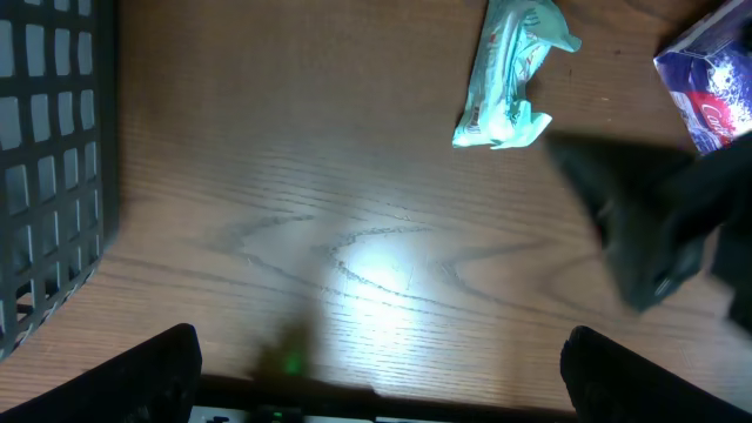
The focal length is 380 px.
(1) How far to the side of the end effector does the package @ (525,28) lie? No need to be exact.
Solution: right: 0.10 m
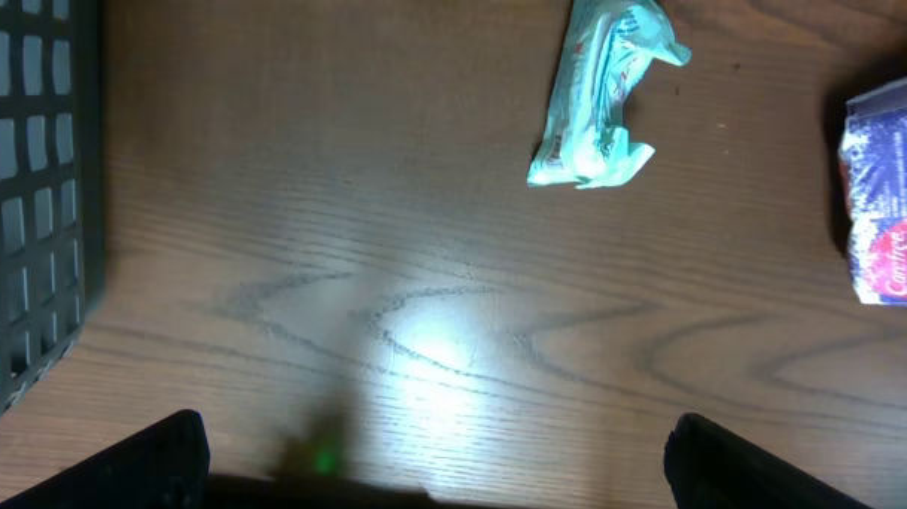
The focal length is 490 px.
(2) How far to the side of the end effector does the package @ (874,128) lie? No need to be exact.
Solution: right: 0.27 m
